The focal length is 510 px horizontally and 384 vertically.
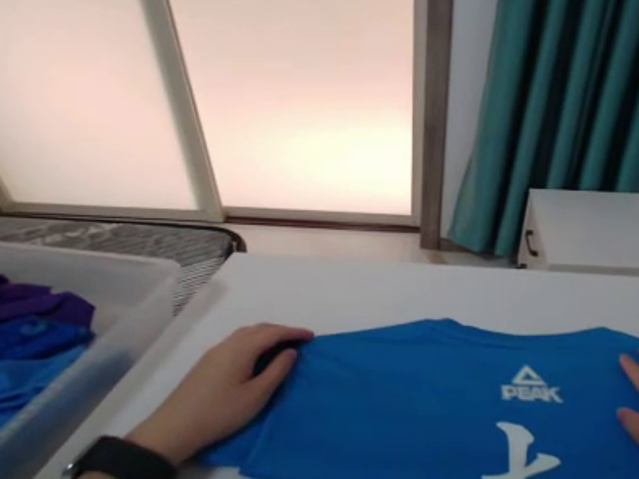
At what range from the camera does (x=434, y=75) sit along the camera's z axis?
1334 millimetres

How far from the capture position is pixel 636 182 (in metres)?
1.303

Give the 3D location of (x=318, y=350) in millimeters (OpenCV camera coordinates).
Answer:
(6, 134, 533)

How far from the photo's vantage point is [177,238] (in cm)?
112.9

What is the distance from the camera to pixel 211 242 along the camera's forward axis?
110.8 cm

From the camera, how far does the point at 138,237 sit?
3.791 feet

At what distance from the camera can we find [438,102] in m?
1.379

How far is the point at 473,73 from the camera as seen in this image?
1.225 metres

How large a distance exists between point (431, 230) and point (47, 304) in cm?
133.1

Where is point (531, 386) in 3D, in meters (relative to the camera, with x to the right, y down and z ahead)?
(0.187, 0.169, 0.462)

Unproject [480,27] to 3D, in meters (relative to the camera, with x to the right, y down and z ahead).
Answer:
(0.388, -0.694, 1.120)

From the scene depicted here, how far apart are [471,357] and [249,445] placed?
20.0cm

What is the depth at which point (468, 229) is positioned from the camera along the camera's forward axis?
162.2 cm

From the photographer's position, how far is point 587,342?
1.625 feet
